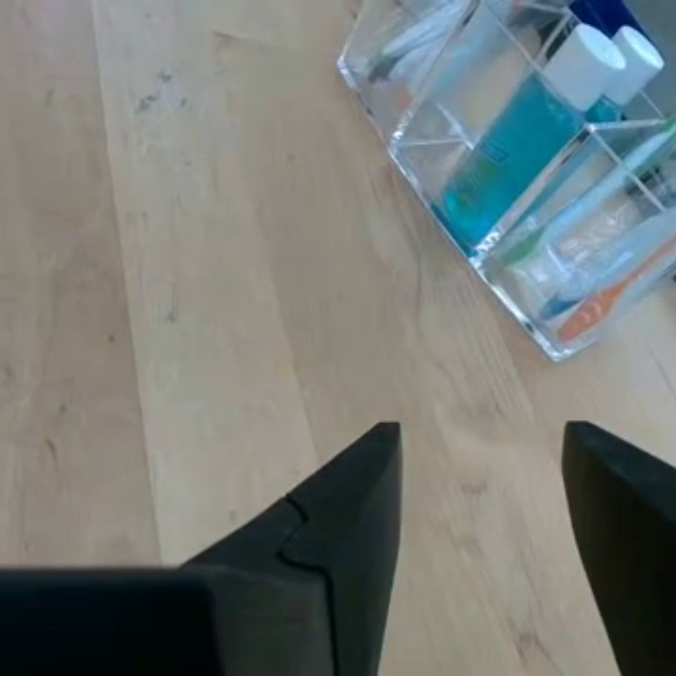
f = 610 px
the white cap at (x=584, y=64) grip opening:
0.021 m
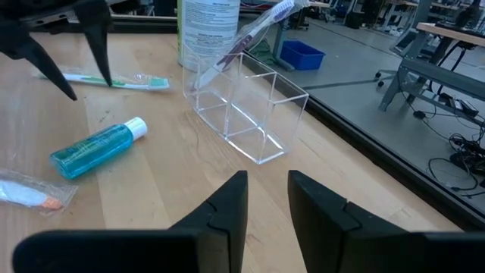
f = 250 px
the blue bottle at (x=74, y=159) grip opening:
0.029 m
